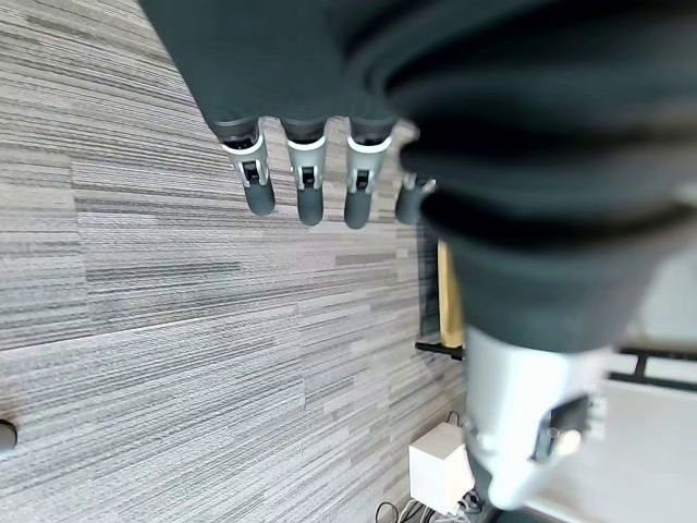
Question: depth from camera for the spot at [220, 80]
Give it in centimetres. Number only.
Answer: 6.8

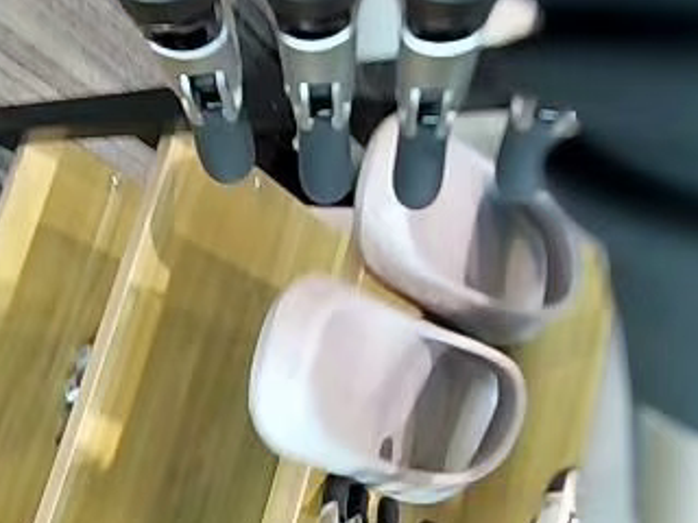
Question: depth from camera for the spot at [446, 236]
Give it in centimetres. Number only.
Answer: 37.6

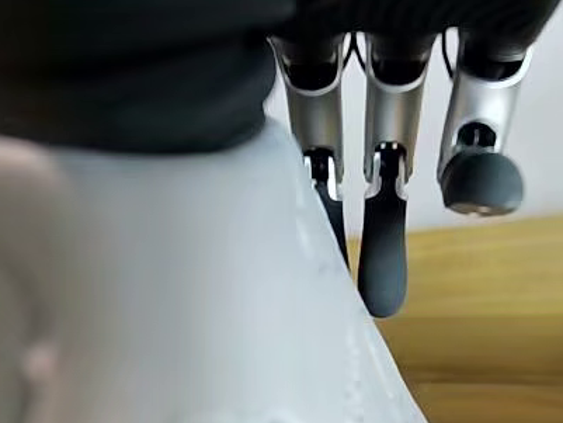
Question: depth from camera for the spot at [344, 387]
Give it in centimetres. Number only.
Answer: 6.9

